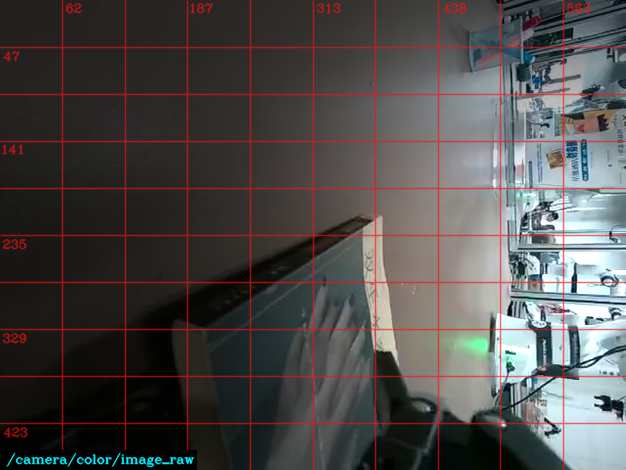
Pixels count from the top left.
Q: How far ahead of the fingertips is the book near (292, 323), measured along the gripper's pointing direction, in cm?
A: 0.9 cm
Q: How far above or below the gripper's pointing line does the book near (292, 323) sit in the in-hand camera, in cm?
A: 1.4 cm up
